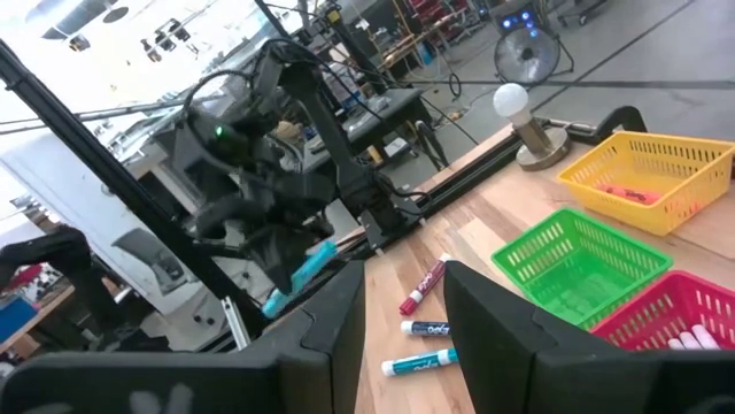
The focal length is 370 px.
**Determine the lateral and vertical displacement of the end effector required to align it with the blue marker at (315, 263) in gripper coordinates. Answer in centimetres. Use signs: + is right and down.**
[-7.5, 16.2]

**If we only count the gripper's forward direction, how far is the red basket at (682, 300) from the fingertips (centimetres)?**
16.8

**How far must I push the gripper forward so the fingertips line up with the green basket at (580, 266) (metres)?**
0.294

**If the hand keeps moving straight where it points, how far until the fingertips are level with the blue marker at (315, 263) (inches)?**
11.7

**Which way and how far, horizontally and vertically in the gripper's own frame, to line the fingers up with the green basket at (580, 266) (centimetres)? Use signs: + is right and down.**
[24.2, 16.3]

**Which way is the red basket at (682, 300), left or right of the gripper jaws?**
right

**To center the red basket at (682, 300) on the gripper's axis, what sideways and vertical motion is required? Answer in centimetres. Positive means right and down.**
[25.3, 12.5]

